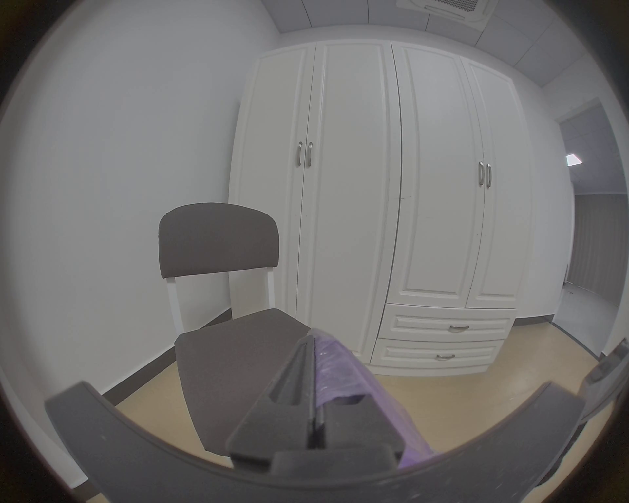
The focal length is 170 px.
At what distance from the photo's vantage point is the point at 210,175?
0.87m

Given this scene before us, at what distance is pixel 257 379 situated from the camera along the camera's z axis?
29.1cm

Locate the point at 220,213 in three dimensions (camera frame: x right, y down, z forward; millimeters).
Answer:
(-275, -114, 457)

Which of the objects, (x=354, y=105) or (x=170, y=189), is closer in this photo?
(x=354, y=105)

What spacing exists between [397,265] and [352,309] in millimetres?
275

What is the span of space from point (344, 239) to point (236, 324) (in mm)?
506

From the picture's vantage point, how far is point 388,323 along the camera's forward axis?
69.4 cm

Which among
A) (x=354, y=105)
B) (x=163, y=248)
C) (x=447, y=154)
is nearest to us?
(x=163, y=248)

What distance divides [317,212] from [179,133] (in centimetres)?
82.5

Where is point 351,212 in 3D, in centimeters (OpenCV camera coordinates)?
(14.9, -16.1, 66.1)

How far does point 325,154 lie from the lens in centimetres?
64.4

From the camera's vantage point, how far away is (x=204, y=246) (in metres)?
0.42

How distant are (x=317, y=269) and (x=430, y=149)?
70.1 cm

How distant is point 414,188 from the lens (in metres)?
0.59

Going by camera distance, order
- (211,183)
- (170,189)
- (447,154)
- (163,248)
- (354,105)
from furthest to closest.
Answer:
(211,183) → (170,189) → (354,105) → (447,154) → (163,248)

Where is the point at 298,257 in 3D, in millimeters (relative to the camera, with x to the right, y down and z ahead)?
(-67, 21, 744)

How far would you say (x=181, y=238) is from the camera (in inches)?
14.93

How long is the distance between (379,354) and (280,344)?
58.6 centimetres

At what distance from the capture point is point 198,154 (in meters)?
0.75

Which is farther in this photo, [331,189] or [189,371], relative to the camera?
[331,189]

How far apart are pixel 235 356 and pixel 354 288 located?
52.0cm

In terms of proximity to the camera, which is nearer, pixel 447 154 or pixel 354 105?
pixel 447 154

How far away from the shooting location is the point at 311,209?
69.6 centimetres
